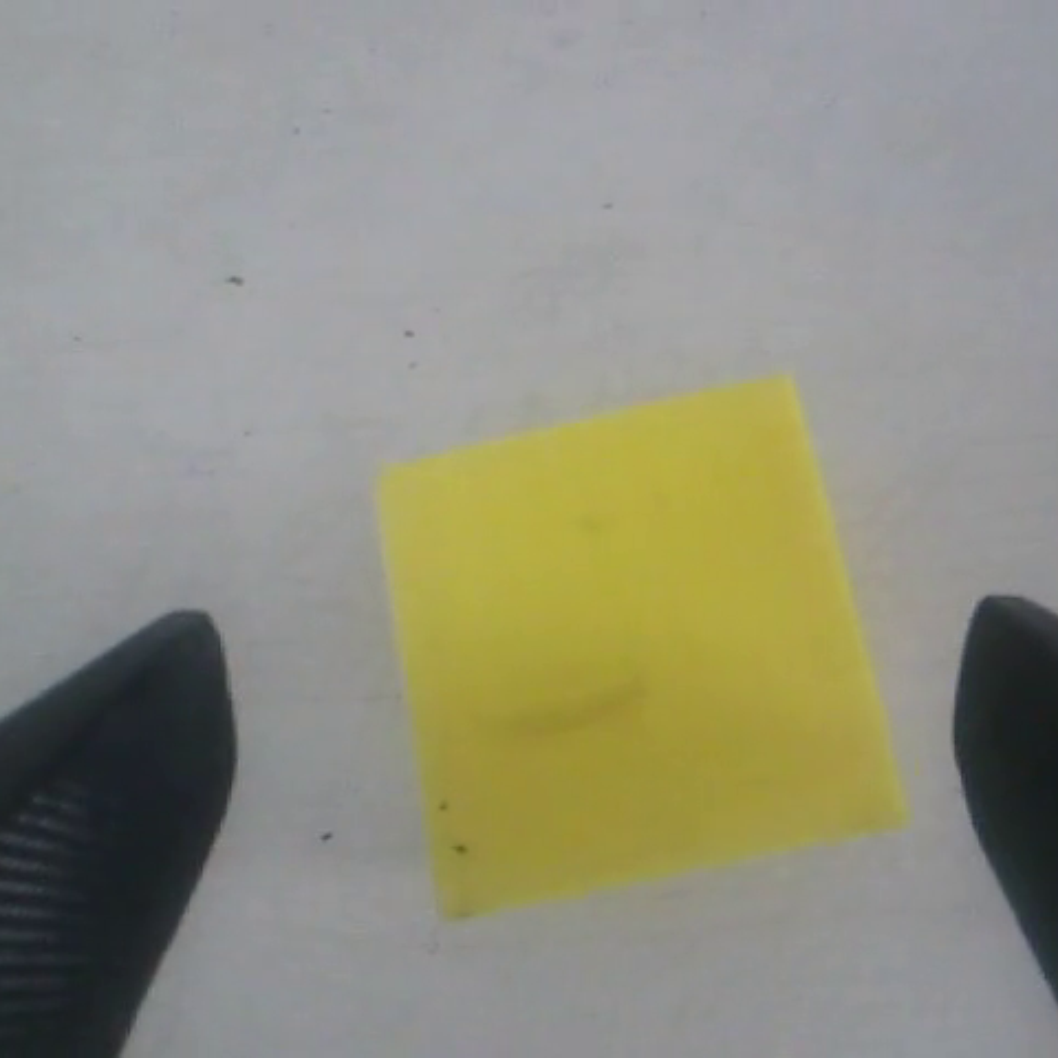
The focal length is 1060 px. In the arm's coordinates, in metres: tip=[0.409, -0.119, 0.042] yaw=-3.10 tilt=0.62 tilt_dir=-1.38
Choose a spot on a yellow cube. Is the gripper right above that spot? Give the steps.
Yellow cube: pixel (644, 688)
Going straight down, the gripper lands at: (591, 733)
Offset right in the image ~ 0.007 m
Offset up in the image ~ 0.007 m
Image right, in the arm's axes = (cos(yaw), sin(yaw)) = (cos(-3.10), sin(-3.10)) = (-0.999, -0.042)
Image up, in the arm's axes = (-sin(yaw), cos(yaw)) = (0.042, -0.999)
Move = offset right * image right + offset up * image up = 0.007 * (-0.999, -0.042) + 0.007 * (0.042, -0.999) = (-0.007, -0.007) m
Target = tip + move = (0.409, -0.119) + (-0.007, -0.007) = (0.402, -0.126) m
Length of the move = sqrt((-0.007)**2 + (-0.007)**2) = 0.010 m
Lined up (within 0.02 m)? 0.010 < 0.02, so yes
